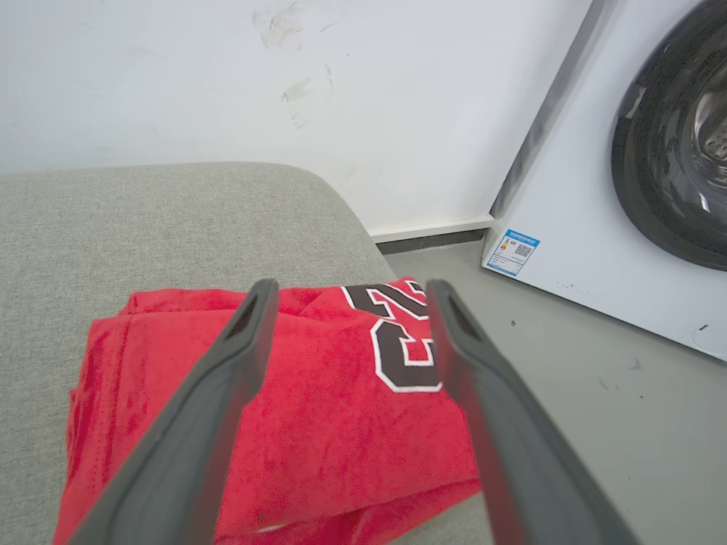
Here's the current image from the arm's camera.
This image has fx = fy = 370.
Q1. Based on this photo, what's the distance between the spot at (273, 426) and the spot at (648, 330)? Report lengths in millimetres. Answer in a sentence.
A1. Going straight from the spot at (273, 426) to the spot at (648, 330) covers 969 mm.

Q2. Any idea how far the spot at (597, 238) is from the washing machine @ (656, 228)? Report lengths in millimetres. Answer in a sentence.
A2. distance from the spot at (597, 238) to the washing machine @ (656, 228) is roughly 97 mm

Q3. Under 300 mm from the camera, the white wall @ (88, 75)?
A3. no

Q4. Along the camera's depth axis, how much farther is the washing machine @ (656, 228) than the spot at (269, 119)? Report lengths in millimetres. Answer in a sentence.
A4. Along the optical axis, the washing machine @ (656, 228) is offset behind the spot at (269, 119) by 107 mm.

